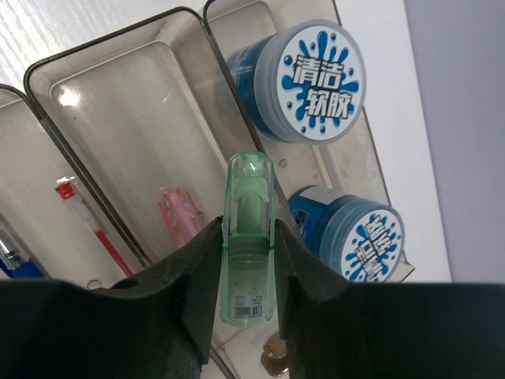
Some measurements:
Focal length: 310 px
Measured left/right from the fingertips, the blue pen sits 12cm left.
